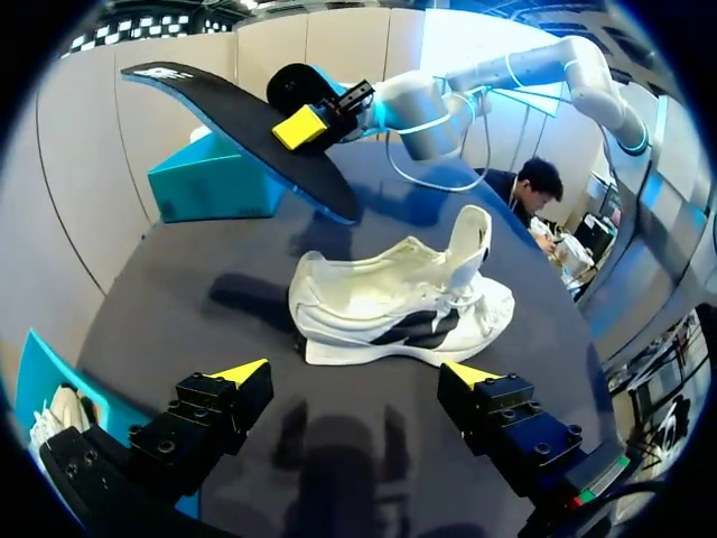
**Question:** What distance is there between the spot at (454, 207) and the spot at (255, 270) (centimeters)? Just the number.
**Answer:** 47.3

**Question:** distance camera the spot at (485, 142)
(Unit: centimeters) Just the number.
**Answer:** 171.9

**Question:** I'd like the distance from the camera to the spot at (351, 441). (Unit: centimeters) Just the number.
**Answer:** 19.8

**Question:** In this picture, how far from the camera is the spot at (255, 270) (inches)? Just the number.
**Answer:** 13.8

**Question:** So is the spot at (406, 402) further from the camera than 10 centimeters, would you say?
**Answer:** Yes.

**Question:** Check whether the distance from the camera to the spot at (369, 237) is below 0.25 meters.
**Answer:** No.

